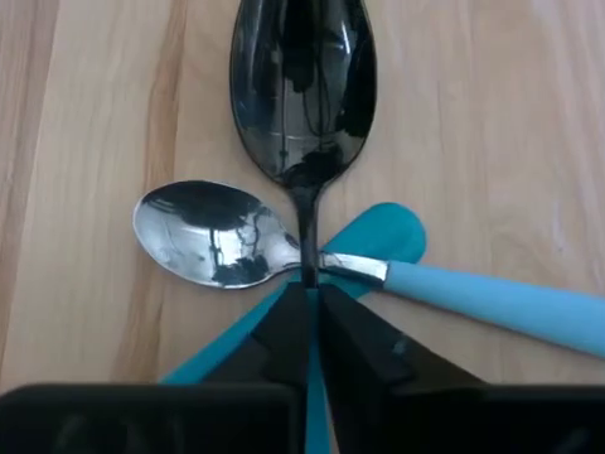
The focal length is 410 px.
How far apart are point (519,222) and point (192,322) in real space, point to point? -> 9.1cm
Distance of point (246,217) from the lens? -> 11.0cm
how far is it point (487,63) to point (424,180) -> 4.0cm
From this vantage point, how far off is point (487,63)? -> 12.1cm
